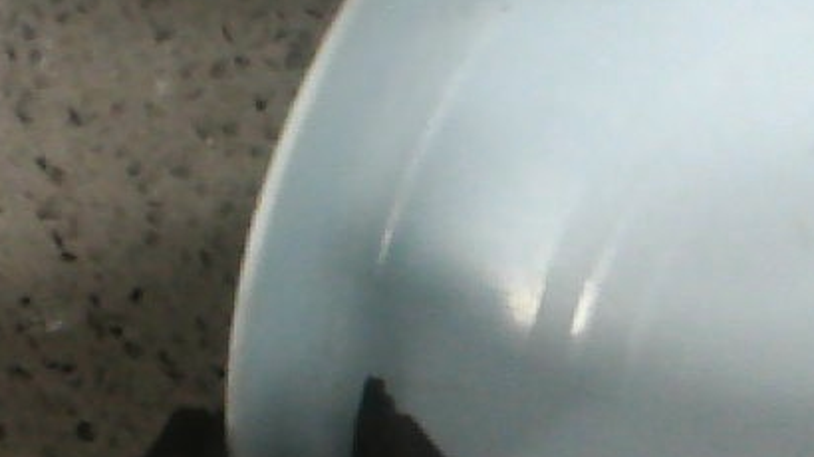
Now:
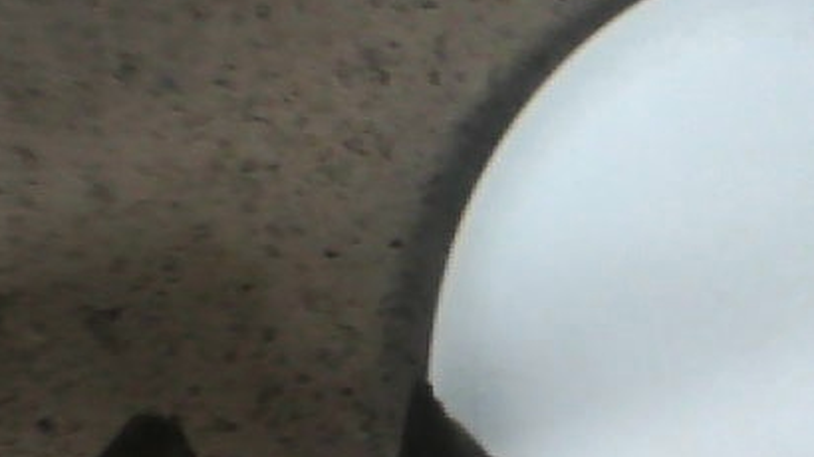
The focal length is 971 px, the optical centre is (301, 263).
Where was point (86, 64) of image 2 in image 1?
out of view
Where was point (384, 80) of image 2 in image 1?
out of view
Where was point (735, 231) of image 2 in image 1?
out of view
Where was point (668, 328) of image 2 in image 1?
out of view
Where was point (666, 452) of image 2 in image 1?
out of view
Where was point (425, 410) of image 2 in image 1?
on the gripper
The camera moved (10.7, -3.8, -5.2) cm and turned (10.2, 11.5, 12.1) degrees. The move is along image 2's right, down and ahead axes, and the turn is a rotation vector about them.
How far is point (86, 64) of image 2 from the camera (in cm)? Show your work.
In image 1: out of view, so can't triangulate
Depth ≈ 18.6 cm
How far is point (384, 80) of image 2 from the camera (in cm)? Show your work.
In image 1: out of view, so can't triangulate
Depth ≈ 19.4 cm
